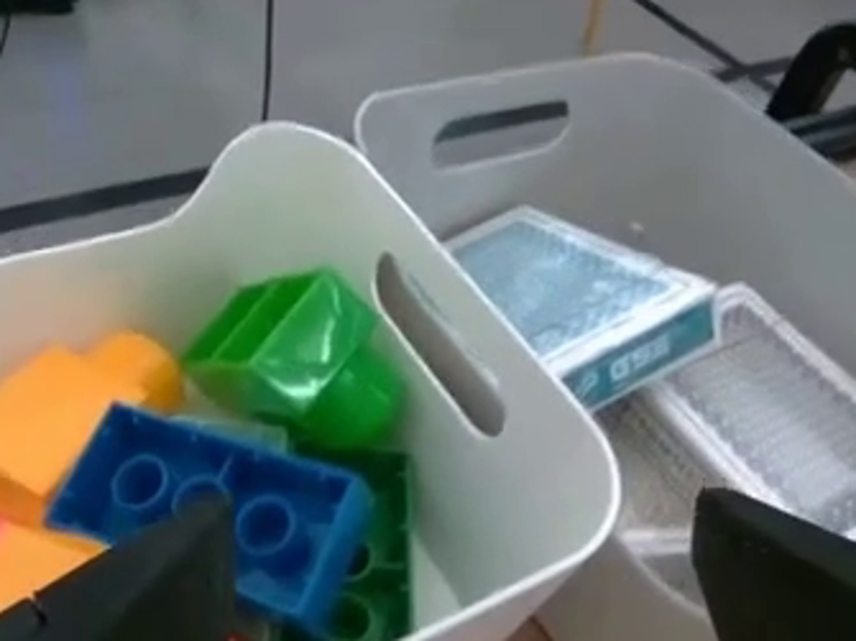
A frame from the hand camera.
If this photo were flipped top-to-bottom, which side of the green block @ (284,363) would the orange block @ (16,437) be on: left or right?
=> left
Claim one: the orange block @ (16,437) sits left of the green block @ (284,363). Claim two: the orange block @ (16,437) sits right of the green block @ (284,363). Which claim is false, the second claim or the first claim?
=> the second claim
Is the part of the white bin @ (670,169) lost if only the right half of the frame is kept?
=> no
